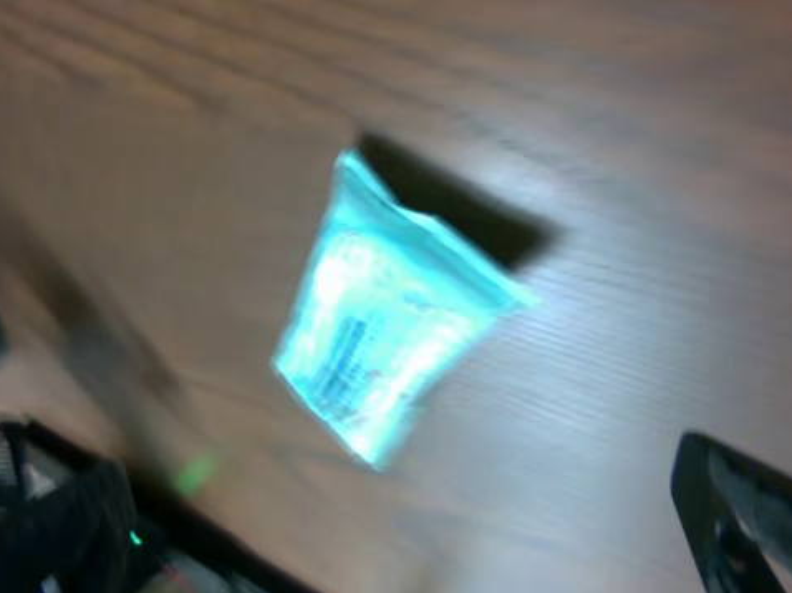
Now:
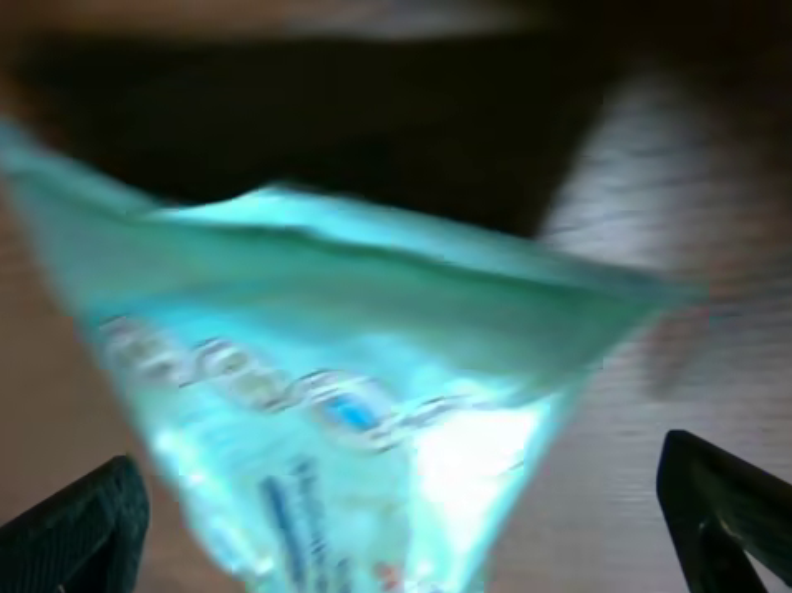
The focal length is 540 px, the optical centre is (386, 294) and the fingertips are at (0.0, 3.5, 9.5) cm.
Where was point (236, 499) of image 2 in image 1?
[327, 326]
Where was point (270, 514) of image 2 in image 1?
[337, 337]
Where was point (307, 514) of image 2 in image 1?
[353, 338]
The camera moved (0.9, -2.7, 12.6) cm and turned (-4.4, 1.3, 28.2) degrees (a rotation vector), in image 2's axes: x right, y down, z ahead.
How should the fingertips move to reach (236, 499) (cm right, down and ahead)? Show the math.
Match in image 1: (327, 326)
Lens distortion: small
Without the rotation = (327, 326) rotated by (4.4, -1.3, -28.2) degrees = (327, 313)
Disparity in y = 313 - 499 = -186 px
Pixels from centre = 313 - 294 = 19 px
Depth = (focal length · move down - pixels from centre · move ahead) / disparity = (540 · (-2.7) - 19 · 12.6) / (-186) = (-1458 - 239.4) / (-186) = -1697.4 / (-186) = 9.1 cm
Right of the camera = (x - centre x) · depth / focal length = (236 - 386) · 9.1 / 540 = -2.5 cm
Down from the camera = (y - centre y) · depth / focal length = (499 - 294) · 9.1 / 540 = 3.5 cm
From the fingertips = (right, down, depth) - fingertips = (-2.5, 3.5, 9.1) - (0.0, 3.5, 9.5) = (-2.5, 0.0, -0.4) cm
Is that point where the fingertips would close? maybe
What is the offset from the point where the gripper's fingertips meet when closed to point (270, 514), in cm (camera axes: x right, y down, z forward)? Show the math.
Match in image 1: (337, 337)
Lens distortion: small
Without the rotation = (337, 337) rotated by (4.4, -1.3, -28.2) degrees = (341, 318)
Disparity in y = 318 - 514 = -196 px
Pixels from centre = 318 - 294 = 24 px
Depth = (focal length · move down - pixels from centre · move ahead) / disparity = (540 · (-2.7) - 24 · 12.6) / (-196) = (-1458 - 302.4) / (-196) = -1760.4 / (-196) = 9.0 cm
Right of the camera = (x - centre x) · depth / focal length = (270 - 386) · 9.0 / 540 = -1.9 cm
Down from the camera = (y - centre y) · depth / focal length = (514 - 294) · 9.0 / 540 = 3.7 cm
From the fingertips = (right, down, depth) - fingertips = (-1.9, 3.7, 9.0) - (0.0, 3.5, 9.5) = (-1.9, 0.2, -0.5) cm
Is that point where the fingertips would close? yes
